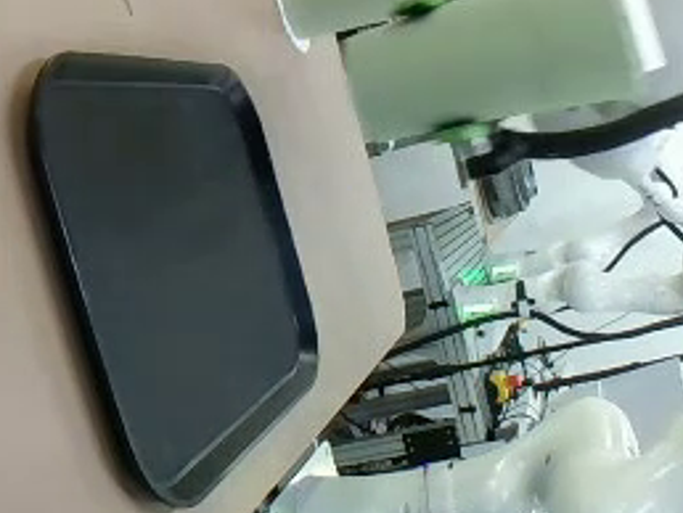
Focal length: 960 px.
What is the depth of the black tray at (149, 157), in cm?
61.3
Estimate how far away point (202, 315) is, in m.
0.633
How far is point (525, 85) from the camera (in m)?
0.507
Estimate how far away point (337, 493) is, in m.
1.037
